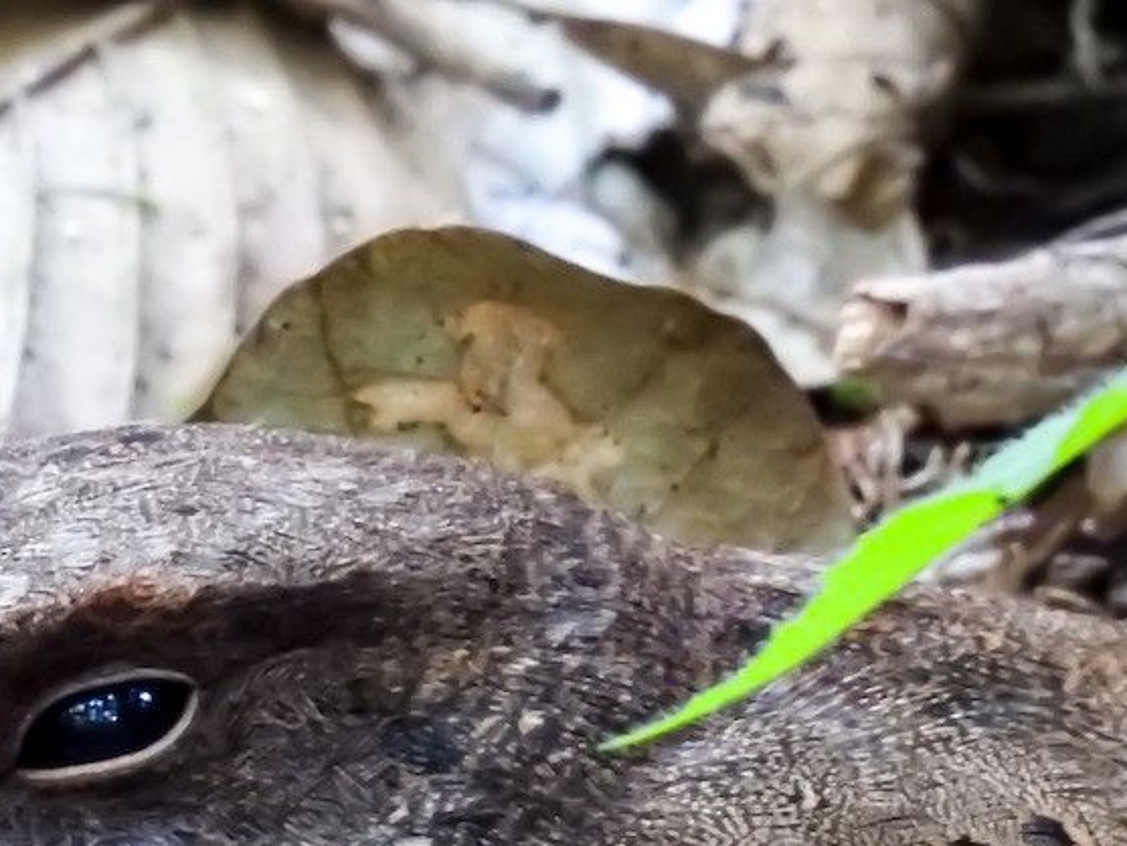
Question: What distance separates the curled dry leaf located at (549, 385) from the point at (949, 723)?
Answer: Estimated: 50 millimeters.

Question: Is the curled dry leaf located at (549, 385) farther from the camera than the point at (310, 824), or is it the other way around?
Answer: The more distant is the curled dry leaf located at (549, 385).

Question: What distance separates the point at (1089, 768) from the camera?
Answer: It's about 187 millimeters away.

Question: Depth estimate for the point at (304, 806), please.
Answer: Depth: 188 millimeters.

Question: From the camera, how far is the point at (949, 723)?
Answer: Roughly 188 millimeters from the viewpoint.

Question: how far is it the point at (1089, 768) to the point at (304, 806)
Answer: Somewhere around 37 millimeters.

